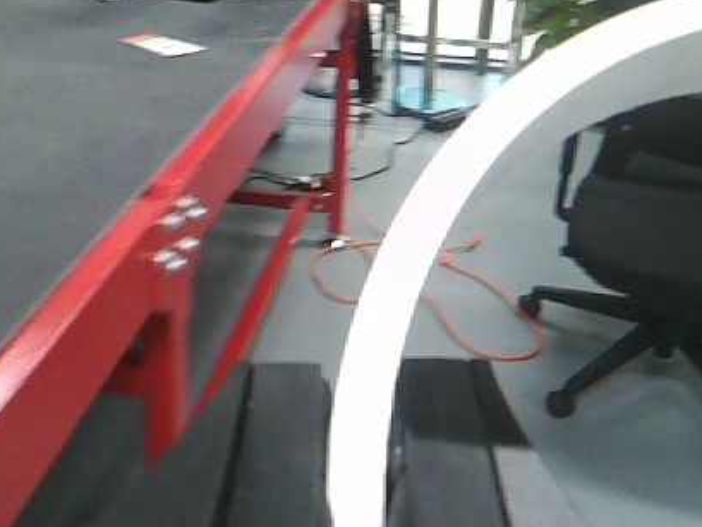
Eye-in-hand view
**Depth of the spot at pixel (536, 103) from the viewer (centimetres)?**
Its depth is about 11.1 cm.

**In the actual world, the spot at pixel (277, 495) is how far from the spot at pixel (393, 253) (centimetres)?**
It comes to 3.4 cm.

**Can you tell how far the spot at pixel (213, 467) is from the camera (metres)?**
0.087 m or so.

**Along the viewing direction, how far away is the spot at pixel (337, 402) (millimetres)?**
The camera is 98 mm from the spot at pixel (337, 402).

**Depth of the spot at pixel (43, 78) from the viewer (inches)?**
The depth is 44.2 in.

